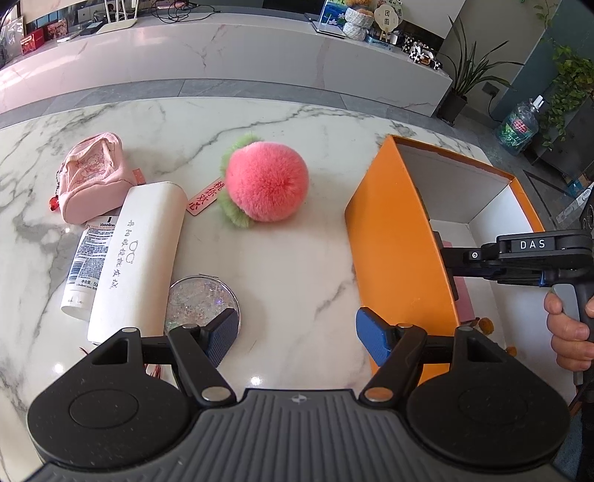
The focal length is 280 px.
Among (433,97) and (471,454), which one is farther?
(433,97)

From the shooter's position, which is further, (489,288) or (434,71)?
(434,71)

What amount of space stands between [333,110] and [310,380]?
16.33 inches

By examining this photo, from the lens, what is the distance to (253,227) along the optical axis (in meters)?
0.280

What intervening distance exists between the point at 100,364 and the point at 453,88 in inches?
76.92

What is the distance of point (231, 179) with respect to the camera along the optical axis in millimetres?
251

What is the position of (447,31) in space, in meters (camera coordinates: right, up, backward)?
(0.897, 1.304, -1.098)

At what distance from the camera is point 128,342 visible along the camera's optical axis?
78mm

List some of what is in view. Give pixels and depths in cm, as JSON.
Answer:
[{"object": "red tag", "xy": [204, 197], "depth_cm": 28.2}, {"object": "white tube case", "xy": [137, 260], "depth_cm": 19.7}, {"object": "pink pouch", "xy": [93, 174], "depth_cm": 22.7}, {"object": "glitter compact", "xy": [201, 300], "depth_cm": 21.8}, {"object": "stone bench", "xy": [223, 56], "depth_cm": 102.4}, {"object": "Vaseline tube", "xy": [89, 267], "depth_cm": 19.4}]

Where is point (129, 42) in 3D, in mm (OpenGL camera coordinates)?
(-778, 945, -824)

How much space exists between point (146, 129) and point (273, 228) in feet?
0.783

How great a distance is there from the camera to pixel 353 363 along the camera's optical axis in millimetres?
232

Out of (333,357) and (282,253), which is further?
(282,253)

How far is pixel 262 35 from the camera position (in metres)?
0.965

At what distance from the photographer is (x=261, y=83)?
46.28 inches

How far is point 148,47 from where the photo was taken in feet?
2.896

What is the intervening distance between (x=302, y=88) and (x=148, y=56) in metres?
0.789

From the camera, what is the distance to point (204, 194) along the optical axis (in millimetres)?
283
